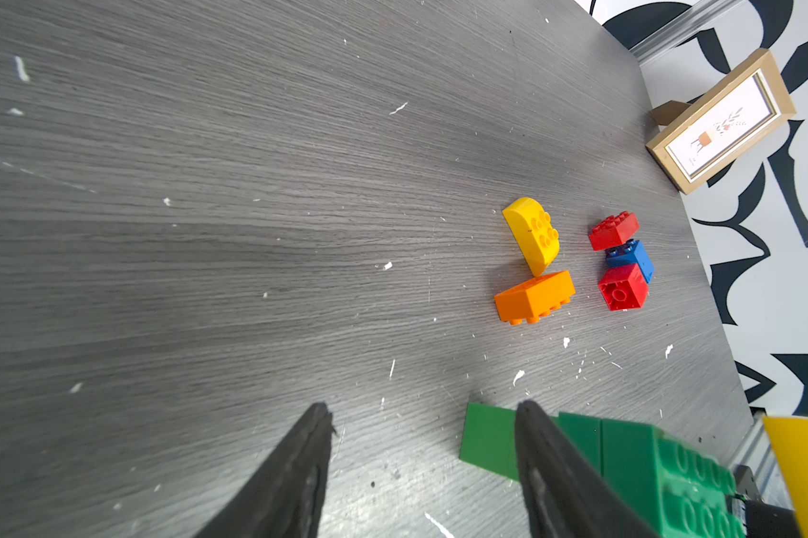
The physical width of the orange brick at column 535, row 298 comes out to 3 cm.
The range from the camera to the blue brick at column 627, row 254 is 36 cm.
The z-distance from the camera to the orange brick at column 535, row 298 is 23 cm.
